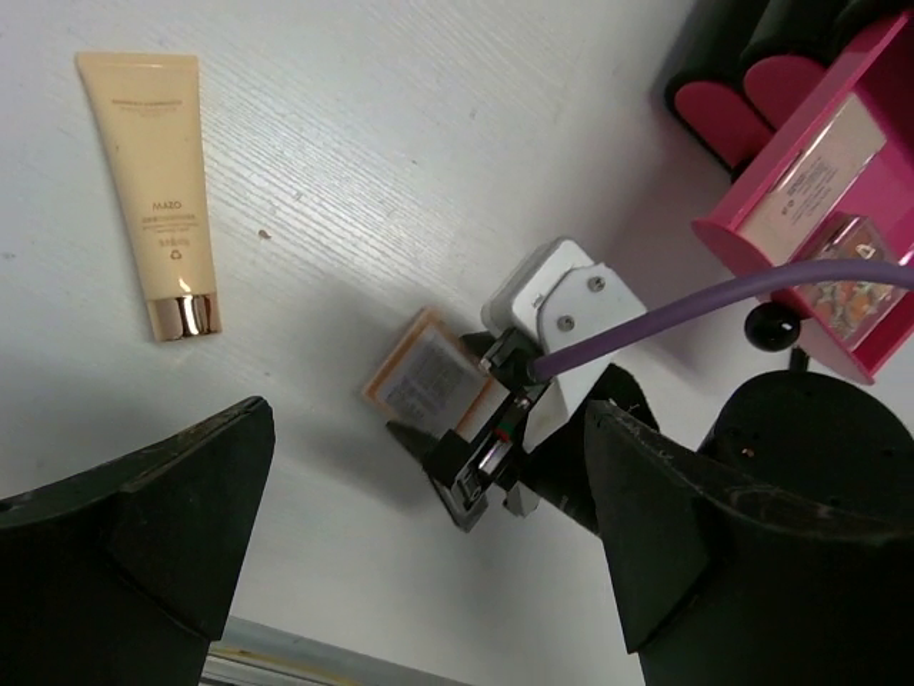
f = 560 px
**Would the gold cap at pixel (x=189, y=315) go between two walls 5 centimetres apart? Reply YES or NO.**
YES

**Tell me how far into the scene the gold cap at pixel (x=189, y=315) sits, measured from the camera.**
27.6 centimetres

